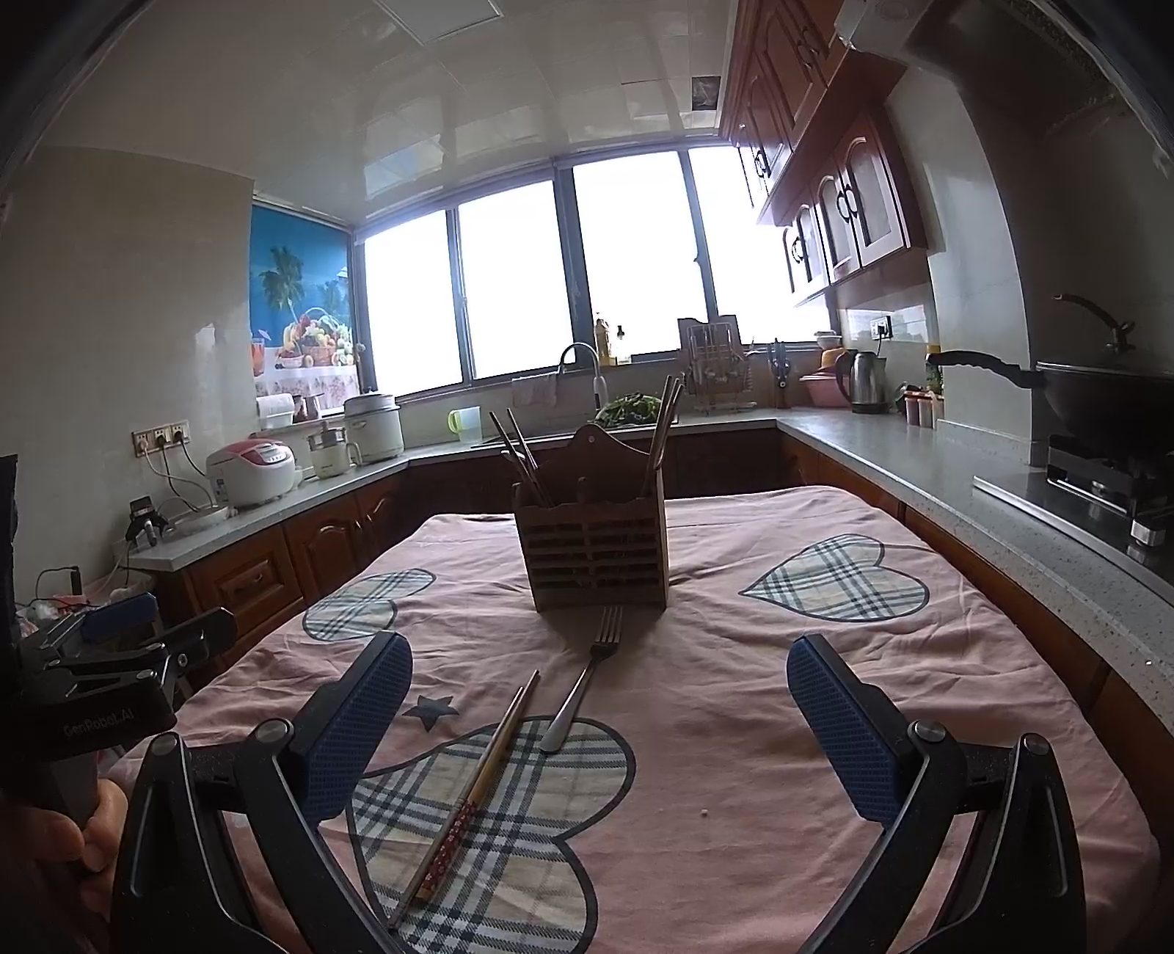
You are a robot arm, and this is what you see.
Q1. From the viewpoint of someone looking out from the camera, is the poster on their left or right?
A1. left

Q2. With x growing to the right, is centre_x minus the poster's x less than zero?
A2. no

